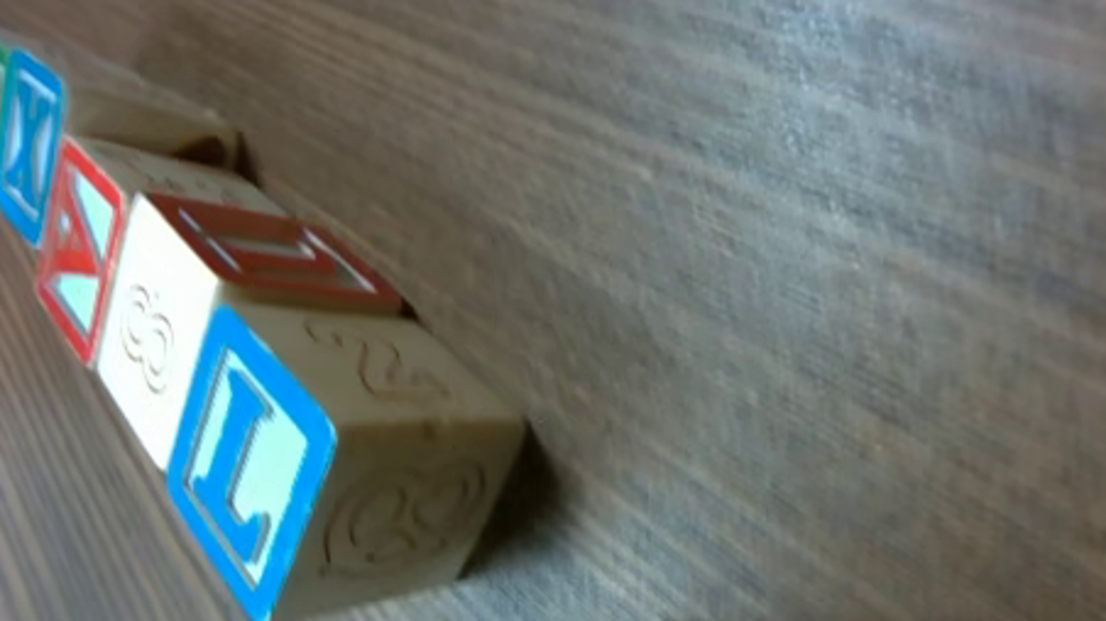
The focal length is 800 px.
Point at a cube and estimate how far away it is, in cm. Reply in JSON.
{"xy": [351, 441], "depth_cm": 8.7}
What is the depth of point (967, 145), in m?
0.073
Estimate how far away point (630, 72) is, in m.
0.096
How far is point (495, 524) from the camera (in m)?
0.112
